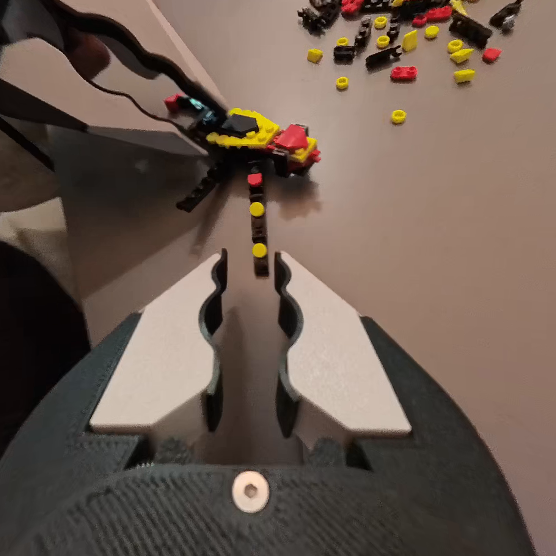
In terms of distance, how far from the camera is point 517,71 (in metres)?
0.201

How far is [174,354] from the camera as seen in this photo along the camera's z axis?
0.077 m

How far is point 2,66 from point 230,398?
0.614 feet

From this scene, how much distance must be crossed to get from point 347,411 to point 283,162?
0.141m

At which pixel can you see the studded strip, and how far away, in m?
(258, 228), 0.175 m

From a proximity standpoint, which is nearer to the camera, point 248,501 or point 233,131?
point 248,501

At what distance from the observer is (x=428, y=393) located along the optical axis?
74mm

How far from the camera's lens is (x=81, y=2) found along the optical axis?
0.135 metres

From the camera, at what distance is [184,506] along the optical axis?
4.7cm

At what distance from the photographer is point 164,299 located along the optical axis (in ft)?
0.318

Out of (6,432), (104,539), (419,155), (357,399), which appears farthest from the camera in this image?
(419,155)

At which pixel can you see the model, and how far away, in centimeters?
(255, 133), 17.7 centimeters

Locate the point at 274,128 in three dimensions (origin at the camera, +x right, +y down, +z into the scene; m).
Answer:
(-0.003, -0.087, 0.178)

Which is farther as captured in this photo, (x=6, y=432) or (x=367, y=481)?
(x=6, y=432)

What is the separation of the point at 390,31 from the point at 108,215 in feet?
0.755

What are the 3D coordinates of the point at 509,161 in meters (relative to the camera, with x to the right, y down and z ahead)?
(0.127, -0.064, 0.182)

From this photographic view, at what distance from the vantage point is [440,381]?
148 millimetres

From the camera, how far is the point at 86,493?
0.047 meters

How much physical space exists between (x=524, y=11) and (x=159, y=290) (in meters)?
0.297
